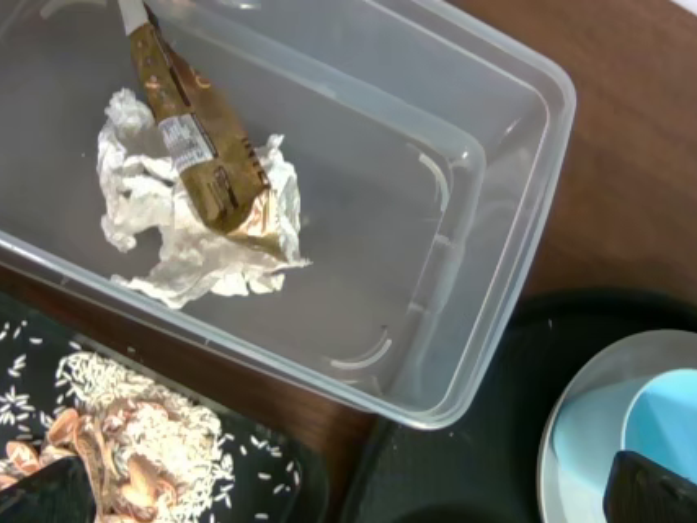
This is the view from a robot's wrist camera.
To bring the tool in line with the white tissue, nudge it left.
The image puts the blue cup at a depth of 28.3 centimeters.
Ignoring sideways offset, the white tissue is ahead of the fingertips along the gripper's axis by 17.2 centimeters.
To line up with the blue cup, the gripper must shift right.
